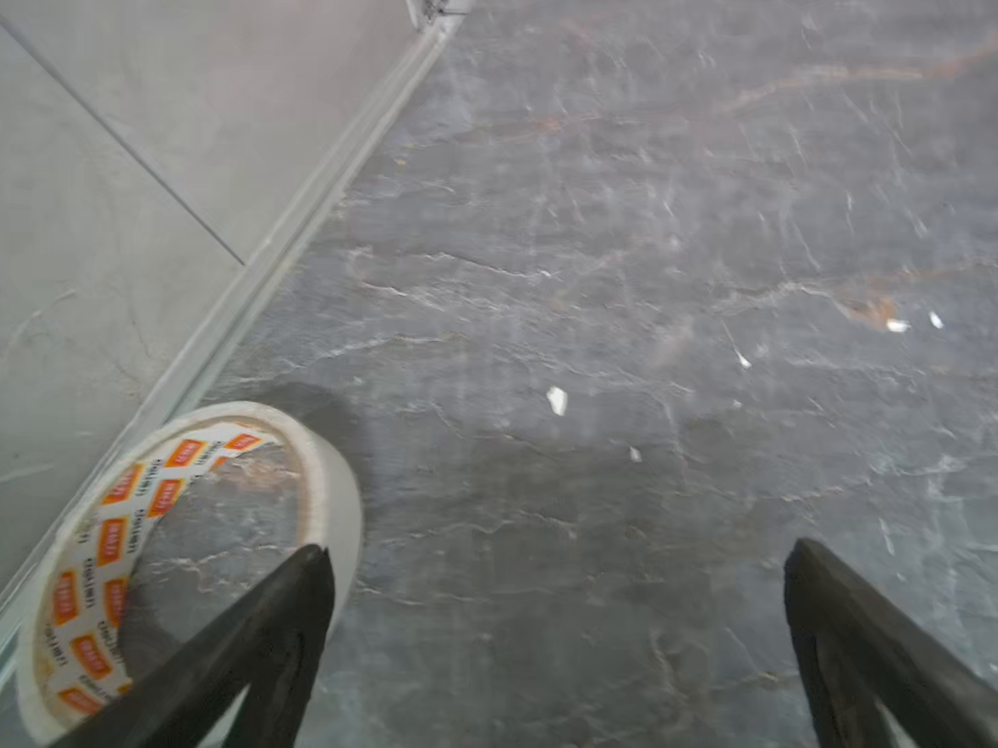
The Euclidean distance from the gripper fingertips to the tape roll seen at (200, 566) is 5.4 inches.
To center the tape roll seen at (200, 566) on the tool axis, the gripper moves 4.7 inches to the left and 2.1 inches down.
